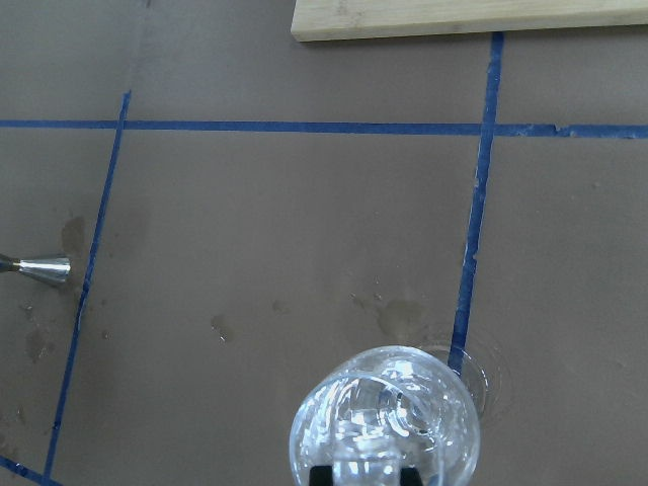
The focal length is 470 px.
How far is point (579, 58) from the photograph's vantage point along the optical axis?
0.357 m

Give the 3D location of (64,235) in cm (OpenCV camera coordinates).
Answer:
(-30.4, -0.7, 54.5)

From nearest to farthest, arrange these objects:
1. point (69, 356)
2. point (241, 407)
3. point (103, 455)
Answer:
1. point (241, 407)
2. point (103, 455)
3. point (69, 356)

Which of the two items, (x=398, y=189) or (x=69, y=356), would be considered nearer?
(x=398, y=189)

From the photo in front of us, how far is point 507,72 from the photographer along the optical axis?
14.81 inches

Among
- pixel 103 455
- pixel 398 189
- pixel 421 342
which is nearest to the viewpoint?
pixel 421 342

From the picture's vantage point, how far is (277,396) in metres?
0.410

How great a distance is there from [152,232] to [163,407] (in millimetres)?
177

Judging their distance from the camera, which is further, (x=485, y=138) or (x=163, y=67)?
(x=163, y=67)

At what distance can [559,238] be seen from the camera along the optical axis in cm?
34.4

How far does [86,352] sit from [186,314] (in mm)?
137

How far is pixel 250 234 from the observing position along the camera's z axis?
0.447m

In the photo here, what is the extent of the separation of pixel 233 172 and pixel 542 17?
298 millimetres

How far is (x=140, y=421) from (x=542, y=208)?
0.416 m

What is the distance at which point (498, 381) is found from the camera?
0.345 metres

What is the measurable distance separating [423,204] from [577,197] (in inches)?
4.43

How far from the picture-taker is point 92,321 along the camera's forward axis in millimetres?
507

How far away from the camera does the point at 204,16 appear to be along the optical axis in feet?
1.681

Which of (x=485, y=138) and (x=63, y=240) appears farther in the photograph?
(x=63, y=240)

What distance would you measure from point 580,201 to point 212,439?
369mm

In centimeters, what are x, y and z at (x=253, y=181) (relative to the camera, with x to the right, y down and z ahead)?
(-7.0, -5.8, 45.4)

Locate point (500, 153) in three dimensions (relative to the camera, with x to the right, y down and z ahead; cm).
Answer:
(13.8, -6.9, 36.9)

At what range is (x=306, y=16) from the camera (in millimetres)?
440
